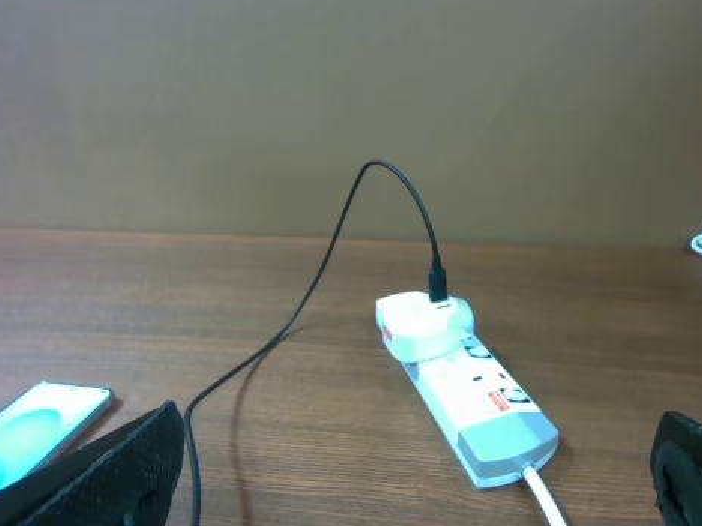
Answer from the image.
the phone at (44, 420) from gripper fingertips (millimetres)	366
